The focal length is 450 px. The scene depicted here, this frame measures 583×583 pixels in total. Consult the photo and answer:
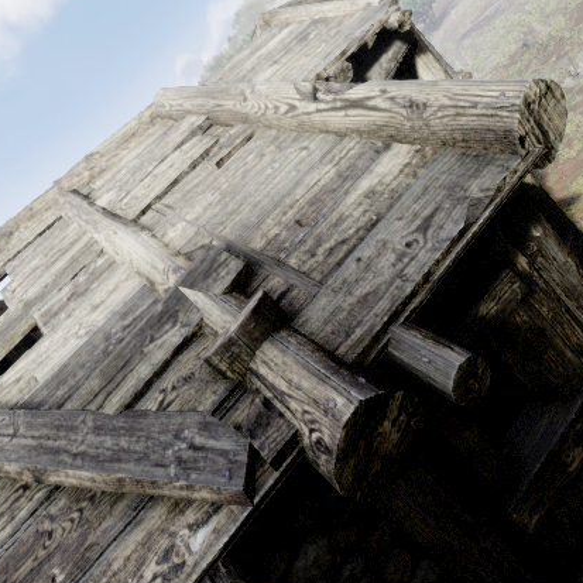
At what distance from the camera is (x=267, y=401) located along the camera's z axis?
246cm

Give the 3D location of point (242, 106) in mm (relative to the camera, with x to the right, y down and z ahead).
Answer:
(-535, -2099, 5173)

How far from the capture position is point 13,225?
6722 millimetres

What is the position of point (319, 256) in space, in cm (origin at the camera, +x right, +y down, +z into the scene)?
(21, -25, 312)

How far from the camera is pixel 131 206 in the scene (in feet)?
17.6

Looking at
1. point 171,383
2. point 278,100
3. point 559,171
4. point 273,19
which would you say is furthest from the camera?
point 559,171

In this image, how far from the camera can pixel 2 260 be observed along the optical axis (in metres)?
6.39

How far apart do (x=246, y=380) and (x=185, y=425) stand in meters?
0.42

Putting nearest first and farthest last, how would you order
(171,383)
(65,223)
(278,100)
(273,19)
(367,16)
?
(171,383), (278,100), (367,16), (65,223), (273,19)

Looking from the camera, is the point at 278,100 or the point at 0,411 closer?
the point at 0,411

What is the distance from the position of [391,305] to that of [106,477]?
5.98 feet

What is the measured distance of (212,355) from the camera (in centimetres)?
269

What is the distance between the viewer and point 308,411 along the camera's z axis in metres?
2.17

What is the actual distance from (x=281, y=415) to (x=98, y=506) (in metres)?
1.23

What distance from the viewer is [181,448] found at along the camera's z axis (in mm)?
2533

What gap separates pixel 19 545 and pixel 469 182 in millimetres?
3433

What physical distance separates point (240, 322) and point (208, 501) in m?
0.92

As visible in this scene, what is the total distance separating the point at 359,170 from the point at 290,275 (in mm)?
1098

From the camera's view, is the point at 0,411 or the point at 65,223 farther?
the point at 65,223

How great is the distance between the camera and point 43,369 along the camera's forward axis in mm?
4099

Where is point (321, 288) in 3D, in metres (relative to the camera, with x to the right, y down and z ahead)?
(0.20, -0.02, 2.82)

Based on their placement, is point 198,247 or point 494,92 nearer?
point 494,92

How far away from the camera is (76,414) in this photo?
3.29 metres
